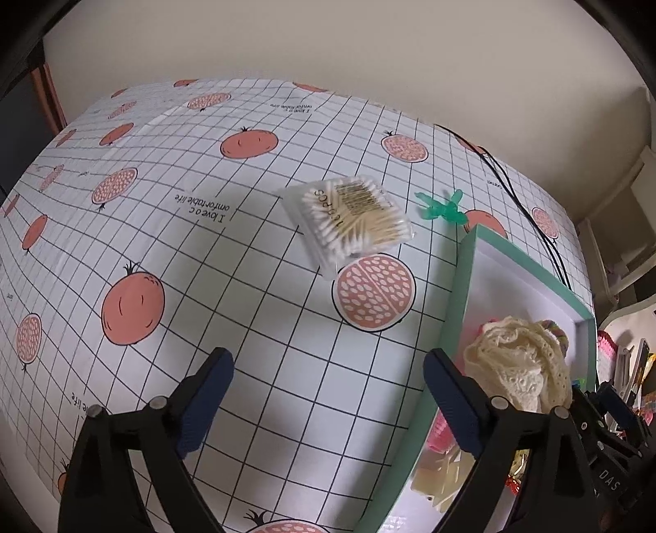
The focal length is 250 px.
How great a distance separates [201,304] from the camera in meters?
0.165

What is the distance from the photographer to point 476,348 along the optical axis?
0.133 meters

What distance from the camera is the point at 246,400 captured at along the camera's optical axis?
0.466 ft

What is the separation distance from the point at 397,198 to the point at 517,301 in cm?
16.1

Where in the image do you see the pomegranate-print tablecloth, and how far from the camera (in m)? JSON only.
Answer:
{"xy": [164, 246], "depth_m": 0.181}

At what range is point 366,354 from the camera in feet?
0.542

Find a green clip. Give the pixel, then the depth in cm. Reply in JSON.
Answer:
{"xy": [443, 207], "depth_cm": 22.5}

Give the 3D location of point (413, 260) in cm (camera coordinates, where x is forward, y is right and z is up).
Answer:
(20.4, 7.3, 1.8)

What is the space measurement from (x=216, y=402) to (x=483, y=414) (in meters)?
0.099

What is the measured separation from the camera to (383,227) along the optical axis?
18.1 cm

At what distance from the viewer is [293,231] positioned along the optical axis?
0.660 ft

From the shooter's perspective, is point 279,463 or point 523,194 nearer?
point 279,463

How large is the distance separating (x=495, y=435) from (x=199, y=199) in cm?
25.9

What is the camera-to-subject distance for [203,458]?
4.70 inches

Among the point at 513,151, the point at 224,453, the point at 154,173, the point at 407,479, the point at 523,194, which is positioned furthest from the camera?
the point at 513,151

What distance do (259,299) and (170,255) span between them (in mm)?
88

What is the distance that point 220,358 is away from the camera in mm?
96

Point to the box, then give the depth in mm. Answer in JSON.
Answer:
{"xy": [455, 312], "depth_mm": 168}

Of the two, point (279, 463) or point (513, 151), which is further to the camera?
point (513, 151)

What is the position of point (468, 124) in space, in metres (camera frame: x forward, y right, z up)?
(0.328, 0.250, 0.278)
